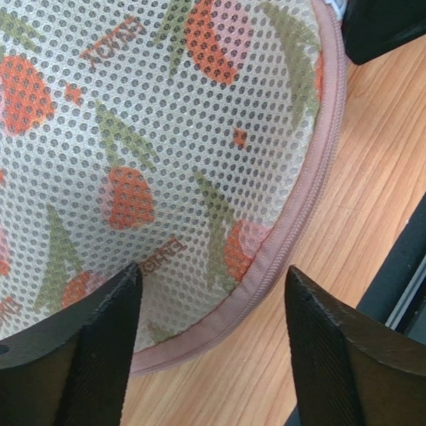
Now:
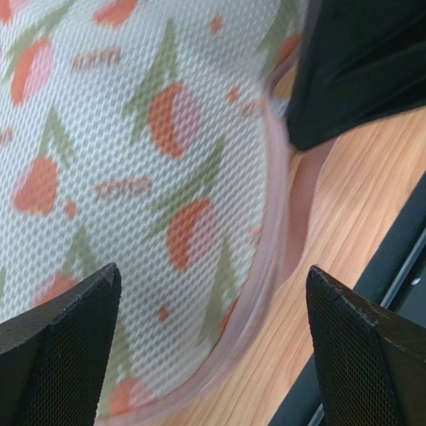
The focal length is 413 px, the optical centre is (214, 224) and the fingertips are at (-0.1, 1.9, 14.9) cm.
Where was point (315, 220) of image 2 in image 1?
[337, 187]
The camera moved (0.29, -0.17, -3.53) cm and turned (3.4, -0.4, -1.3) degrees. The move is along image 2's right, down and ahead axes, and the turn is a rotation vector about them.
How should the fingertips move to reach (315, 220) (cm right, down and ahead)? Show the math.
Match in image 1: (337, 187)
Lens distortion: small
Without the rotation = (337, 187) rotated by (-3.4, 0.4, 1.3) degrees = (340, 214)
Parallax in x = 340 − 315 = 25 px
Pixels from centre = 340 − 214 = 126 px
Depth = (focal length × move right − pixels from centre × move ahead) ÷ parallax = (413 × 0.29 − 126 × (-3.53)) ÷ 25 = (119.77 − (-444.78)) ÷ 25 = 564.55 ÷ 25 = 22.6 cm
Right of the camera = (x − centre x) × depth ÷ focal length = (315 − 214) × 22.6 ÷ 413 = 5.5 cm
Down from the camera = (y − centre y) × depth ÷ focal length = (220 − 224) × 22.6 ÷ 413 = -0.2 cm
Offset = (right, down, depth) − fingertips = (5.5, -0.2, 22.6) − (-0.1, 1.9, 14.9) = (5.6, -2.1, 7.7) cm
Would closing now pinch that exact spot? no
